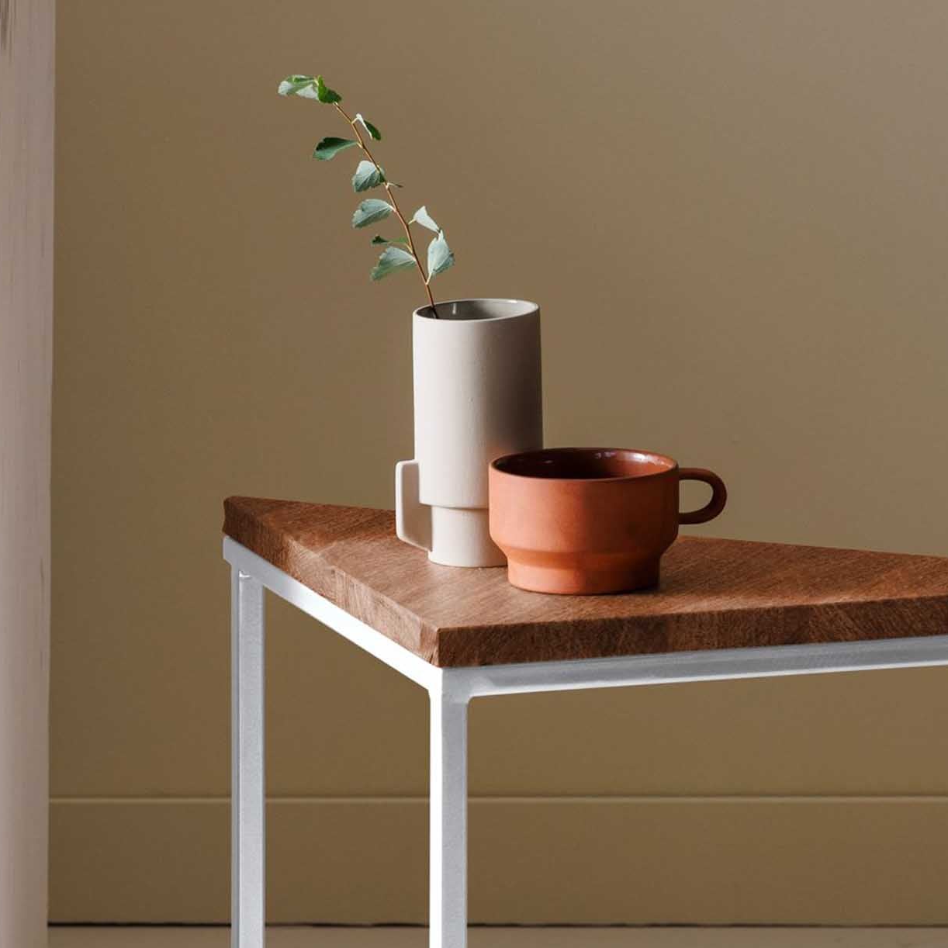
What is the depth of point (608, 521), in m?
2.92
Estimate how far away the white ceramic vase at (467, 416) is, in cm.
297.9
